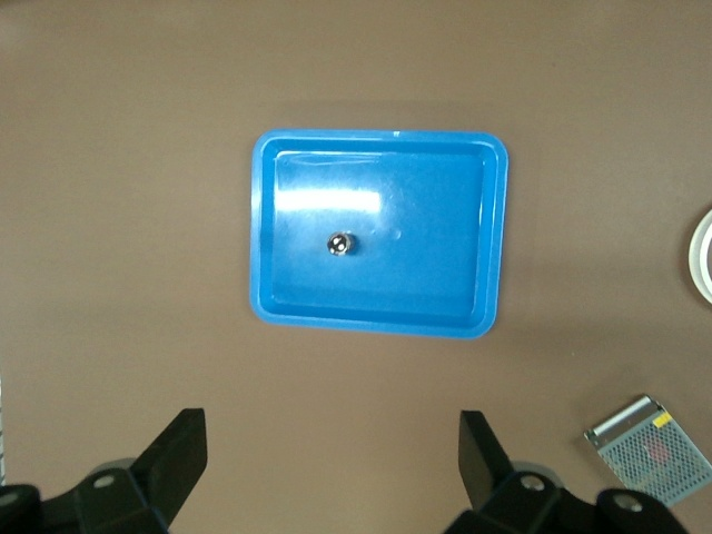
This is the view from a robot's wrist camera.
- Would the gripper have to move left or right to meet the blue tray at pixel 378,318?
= right
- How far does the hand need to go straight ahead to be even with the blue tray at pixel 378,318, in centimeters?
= 42.6
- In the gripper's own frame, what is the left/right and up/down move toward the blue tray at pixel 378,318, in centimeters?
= right by 3.6; down by 4.0
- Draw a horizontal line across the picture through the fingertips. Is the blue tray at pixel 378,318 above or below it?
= above
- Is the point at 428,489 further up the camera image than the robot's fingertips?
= no
